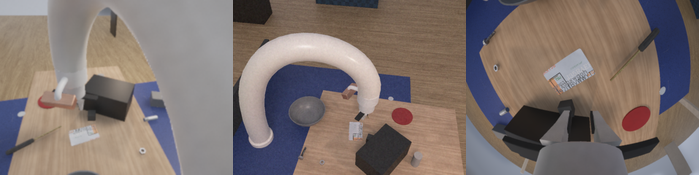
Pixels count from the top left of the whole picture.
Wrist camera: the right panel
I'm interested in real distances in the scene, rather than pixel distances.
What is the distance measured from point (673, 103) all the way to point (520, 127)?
0.413m

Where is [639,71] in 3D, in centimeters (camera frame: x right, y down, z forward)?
(11.5, -3.2, 16.7)

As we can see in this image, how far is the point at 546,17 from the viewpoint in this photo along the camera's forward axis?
130 mm

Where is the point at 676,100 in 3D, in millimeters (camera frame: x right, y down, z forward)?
(303, 43, 196)

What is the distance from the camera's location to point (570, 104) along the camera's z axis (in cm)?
17.4

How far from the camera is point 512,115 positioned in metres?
0.221

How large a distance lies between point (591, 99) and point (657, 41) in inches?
7.53

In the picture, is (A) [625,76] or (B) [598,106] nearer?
(A) [625,76]

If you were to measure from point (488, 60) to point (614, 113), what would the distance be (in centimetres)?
35.7

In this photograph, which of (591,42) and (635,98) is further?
(635,98)

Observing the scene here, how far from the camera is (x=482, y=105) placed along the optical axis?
0.219 m

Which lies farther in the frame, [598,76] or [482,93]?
[482,93]

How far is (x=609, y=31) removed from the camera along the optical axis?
0.461 ft

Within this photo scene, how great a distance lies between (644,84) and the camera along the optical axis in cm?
17.7

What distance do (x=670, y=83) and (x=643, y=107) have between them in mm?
102

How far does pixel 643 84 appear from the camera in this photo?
178mm

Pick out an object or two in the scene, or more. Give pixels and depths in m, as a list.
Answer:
- coin (662,90): 0.181 m
- box (540,122): 0.166 m
- block (566,106): 0.170 m
- screwdriver (640,48): 0.138 m
- nut (495,67): 0.161 m
- battery (504,111): 0.199 m

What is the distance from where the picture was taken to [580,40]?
0.485 ft
